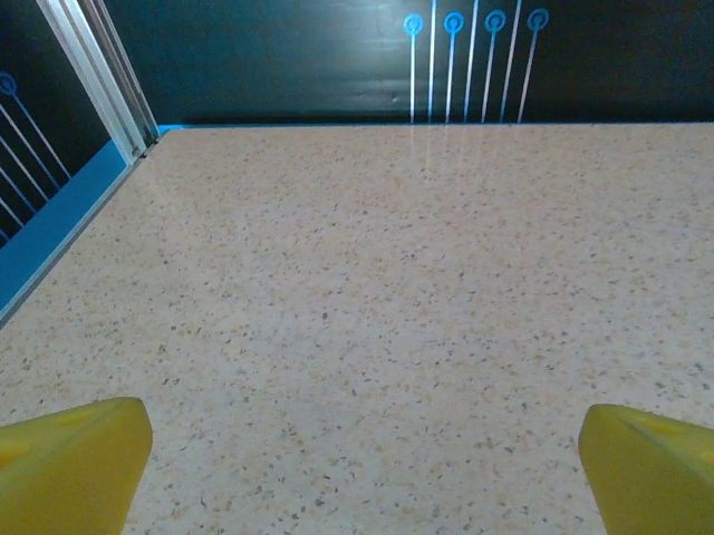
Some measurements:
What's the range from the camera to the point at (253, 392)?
around 24.5 centimetres
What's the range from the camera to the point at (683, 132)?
around 39.2 centimetres
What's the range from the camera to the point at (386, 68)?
around 43.4 centimetres
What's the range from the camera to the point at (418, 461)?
around 21.1 centimetres
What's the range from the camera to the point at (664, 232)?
around 30.6 centimetres
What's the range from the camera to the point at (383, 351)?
around 25.7 centimetres
